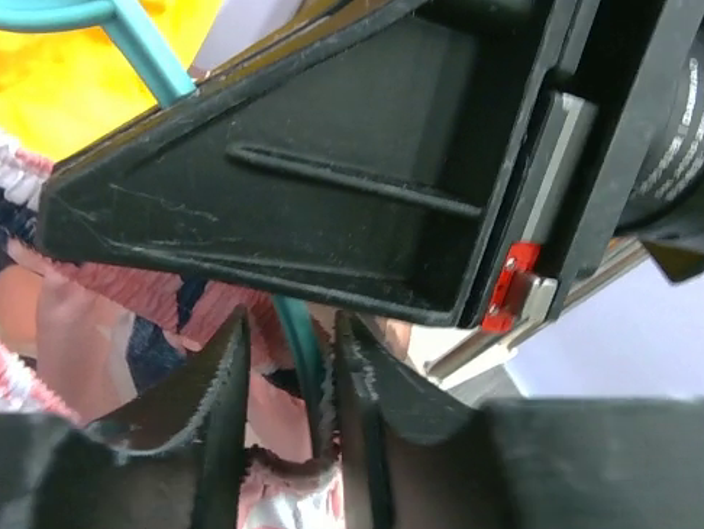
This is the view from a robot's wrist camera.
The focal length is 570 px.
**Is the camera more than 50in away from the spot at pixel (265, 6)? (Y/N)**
N.

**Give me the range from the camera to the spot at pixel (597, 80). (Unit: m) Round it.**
Close to 0.11m.

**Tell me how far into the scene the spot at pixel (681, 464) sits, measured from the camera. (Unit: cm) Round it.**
4cm.

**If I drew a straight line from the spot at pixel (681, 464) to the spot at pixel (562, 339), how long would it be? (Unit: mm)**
The distance is about 888mm.

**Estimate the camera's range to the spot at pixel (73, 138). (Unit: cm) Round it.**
Somewhere near 35cm.

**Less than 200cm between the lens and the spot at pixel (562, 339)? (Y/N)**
Y.

